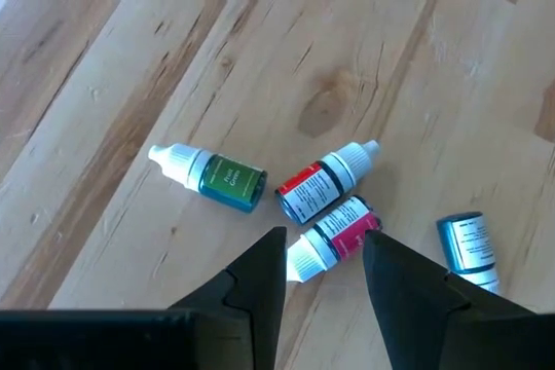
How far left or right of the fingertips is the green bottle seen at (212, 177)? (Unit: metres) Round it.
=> 0.05 m to the left.
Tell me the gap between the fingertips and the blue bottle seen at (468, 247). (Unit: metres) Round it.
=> About 0.07 m.
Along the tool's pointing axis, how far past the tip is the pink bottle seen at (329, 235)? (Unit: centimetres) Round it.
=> About 2 cm.
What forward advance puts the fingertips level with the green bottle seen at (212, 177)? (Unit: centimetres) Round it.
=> About 3 cm.
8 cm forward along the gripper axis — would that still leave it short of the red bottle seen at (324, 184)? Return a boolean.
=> False
